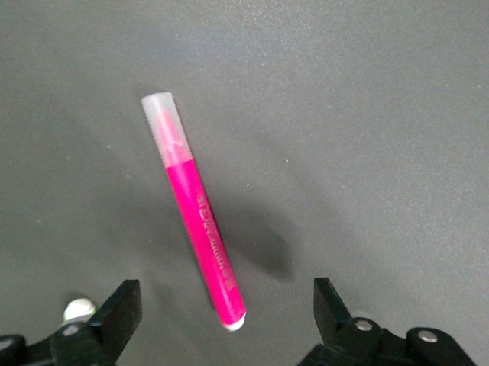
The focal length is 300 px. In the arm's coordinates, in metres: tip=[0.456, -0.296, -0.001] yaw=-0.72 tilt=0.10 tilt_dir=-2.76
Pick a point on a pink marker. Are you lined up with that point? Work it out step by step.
Pink marker: at (158, 104)
Spot straight below the gripper: (228, 298)
Offset right in the picture ≈ -0.032 m
Offset up in the picture ≈ 0.105 m
Picture right, in the arm's axes = (cos(yaw), sin(yaw)) = (cos(-0.72), sin(-0.72)) = (0.752, -0.659)
Picture up, in the arm's axes = (-sin(yaw), cos(yaw)) = (0.659, 0.752)
Move = offset right × picture right + offset up × picture up = -0.032 × (0.752, -0.659) + 0.105 × (0.659, 0.752) = (0.045, 0.100) m
Target = tip + move = (0.456, -0.296) + (0.045, 0.100) = (0.501, -0.196) m
Length of the move = √(0.045² + 0.100²) = 0.110 m
Lined up (within 0.02 m)? 0.110 ≥ 0.02, so no
